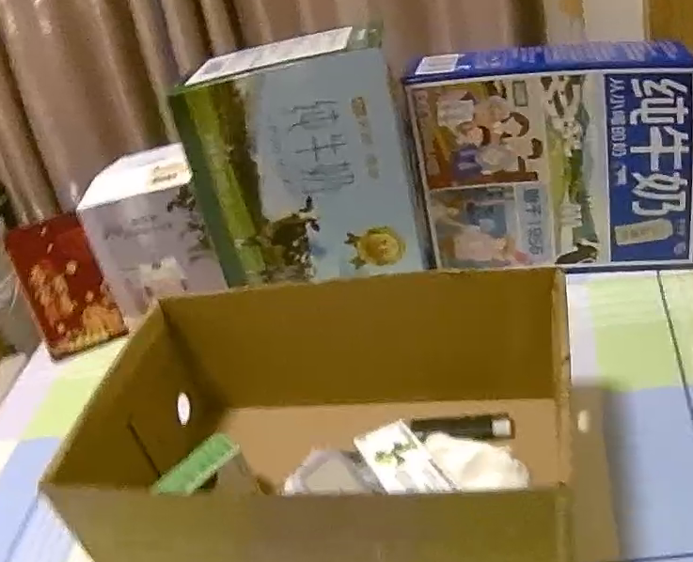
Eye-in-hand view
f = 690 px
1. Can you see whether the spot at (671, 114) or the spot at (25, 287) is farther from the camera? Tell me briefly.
The spot at (25, 287), by depth.
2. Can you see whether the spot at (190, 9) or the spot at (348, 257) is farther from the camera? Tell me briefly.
The spot at (190, 9), by depth.
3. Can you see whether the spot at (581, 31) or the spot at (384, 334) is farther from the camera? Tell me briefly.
The spot at (581, 31), by depth.
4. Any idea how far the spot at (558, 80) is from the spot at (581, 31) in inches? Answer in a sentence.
My estimate is 17.4in.
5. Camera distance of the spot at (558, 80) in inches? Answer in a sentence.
It's roughly 23.9in from the lens.
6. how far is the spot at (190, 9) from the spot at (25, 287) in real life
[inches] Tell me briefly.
approx 36.3in
